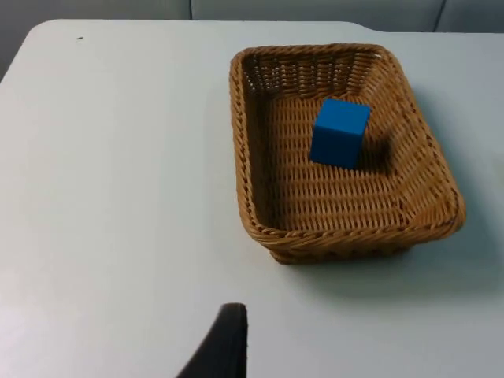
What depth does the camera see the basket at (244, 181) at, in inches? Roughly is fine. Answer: Approximately 18 in.
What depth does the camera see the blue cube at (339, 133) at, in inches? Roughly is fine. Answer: Approximately 20 in.
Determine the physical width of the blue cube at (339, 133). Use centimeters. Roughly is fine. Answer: The blue cube at (339, 133): about 5 cm.
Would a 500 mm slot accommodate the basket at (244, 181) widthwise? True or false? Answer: True
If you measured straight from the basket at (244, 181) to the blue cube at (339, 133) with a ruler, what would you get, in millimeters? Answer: ~120 mm
